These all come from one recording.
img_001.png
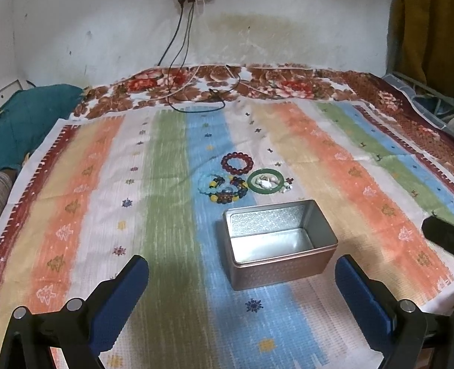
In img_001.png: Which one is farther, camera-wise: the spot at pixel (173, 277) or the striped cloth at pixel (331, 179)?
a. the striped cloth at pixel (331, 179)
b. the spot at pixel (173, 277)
a.
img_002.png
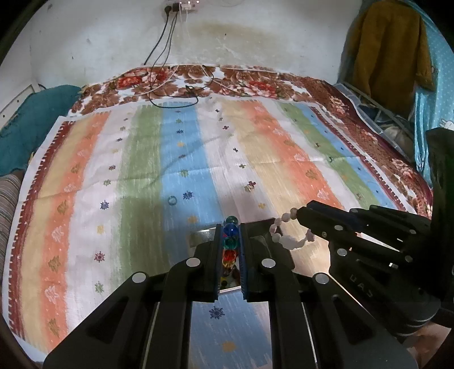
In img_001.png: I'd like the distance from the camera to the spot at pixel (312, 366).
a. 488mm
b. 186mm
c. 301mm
b.
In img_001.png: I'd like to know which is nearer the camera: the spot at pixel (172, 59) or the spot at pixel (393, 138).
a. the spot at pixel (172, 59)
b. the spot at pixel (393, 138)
b.
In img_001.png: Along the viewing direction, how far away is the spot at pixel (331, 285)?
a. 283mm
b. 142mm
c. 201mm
a.
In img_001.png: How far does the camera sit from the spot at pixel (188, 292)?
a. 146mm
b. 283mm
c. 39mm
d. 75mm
b.
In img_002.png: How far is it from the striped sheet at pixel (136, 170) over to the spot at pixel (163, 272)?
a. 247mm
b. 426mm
a.
